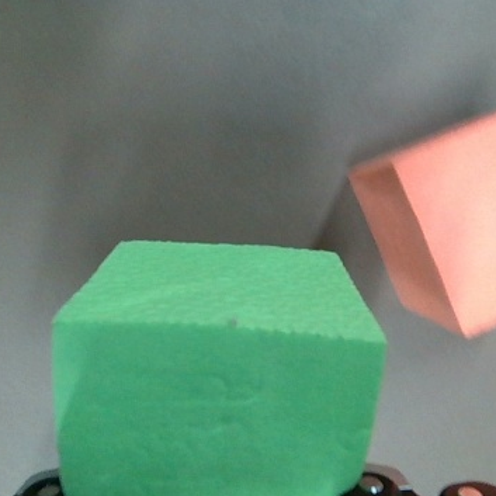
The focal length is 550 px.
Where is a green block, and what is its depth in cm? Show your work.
Pixel: (218, 367)
Opposite edges: (55, 406), (375, 406)
Apparent span = 375 - 55 = 320 px
True span: about 5.7 cm
Distance from the camera = focal length * true span / apparent span = 550 * 5.7 / 320 = 9.8 cm
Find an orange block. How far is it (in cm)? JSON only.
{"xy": [484, 215], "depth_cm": 17.7}
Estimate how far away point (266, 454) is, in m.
0.10
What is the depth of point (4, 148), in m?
0.22
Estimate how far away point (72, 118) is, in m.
0.22
